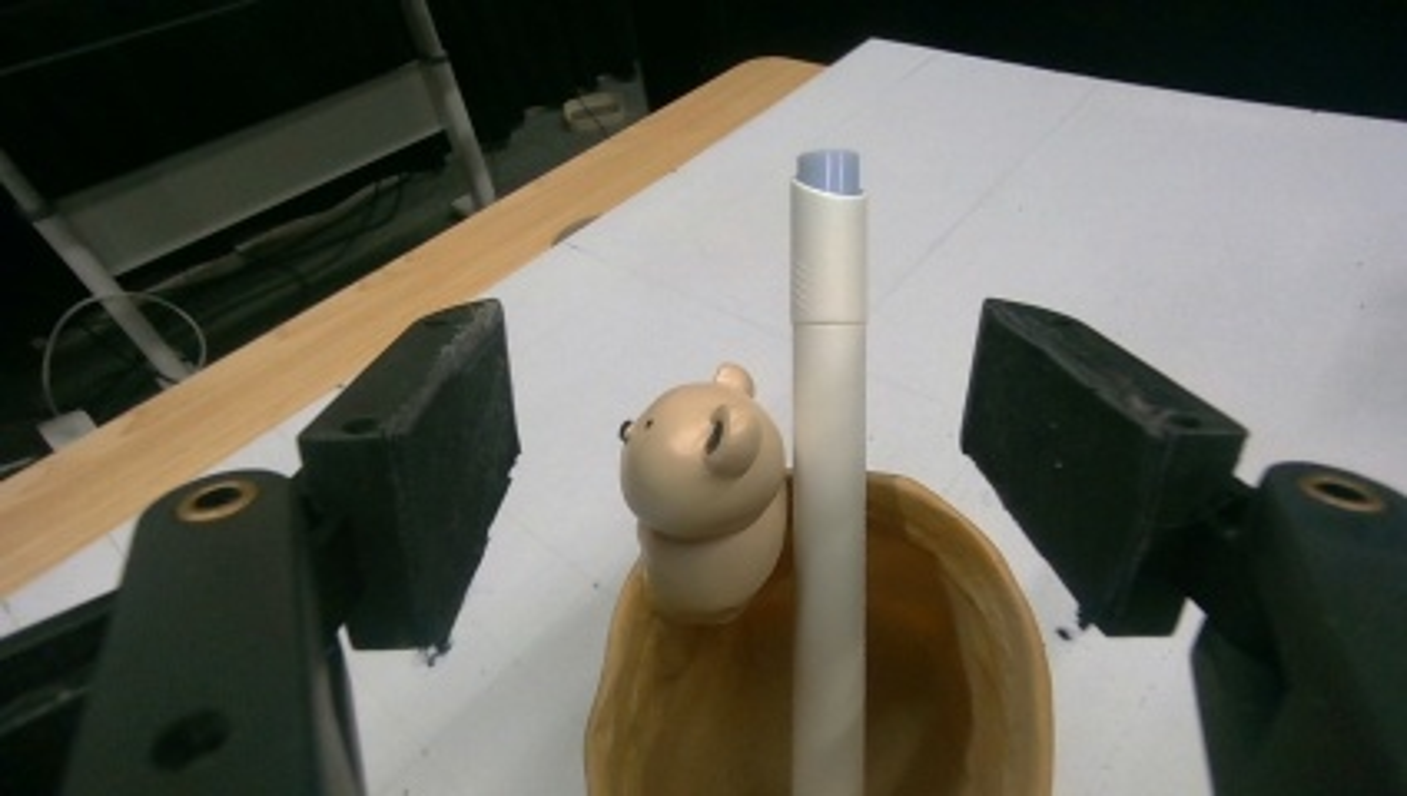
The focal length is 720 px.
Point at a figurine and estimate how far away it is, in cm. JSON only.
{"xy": [701, 456], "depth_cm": 10.5}
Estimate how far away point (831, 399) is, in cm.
11.7
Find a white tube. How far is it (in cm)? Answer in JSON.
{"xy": [827, 290], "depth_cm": 11.5}
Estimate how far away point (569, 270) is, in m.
0.33
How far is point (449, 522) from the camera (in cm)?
8.6
